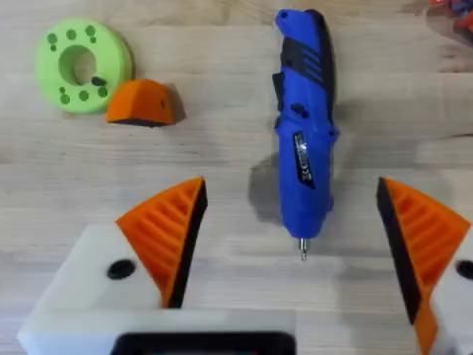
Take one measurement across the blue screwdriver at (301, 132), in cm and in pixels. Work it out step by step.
Real size: about 5.4 cm
Edges: (276, 133), (337, 131)
Apparent size = sqrt((337 - 276)^2 + (133 - 131)^2) = 61 px
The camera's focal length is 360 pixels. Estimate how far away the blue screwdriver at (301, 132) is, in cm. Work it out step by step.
Distance from the camera = focal length * real size / apparent size = 360 * 5.4 / 61 = 31.9 cm
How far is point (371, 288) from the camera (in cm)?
36.2
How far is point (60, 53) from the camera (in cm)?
33.9
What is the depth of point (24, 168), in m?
0.37
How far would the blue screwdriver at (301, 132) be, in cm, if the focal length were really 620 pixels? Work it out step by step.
Distance from the camera = focal length * real size / apparent size = 620 * 5.4 / 61 = 54.9 cm
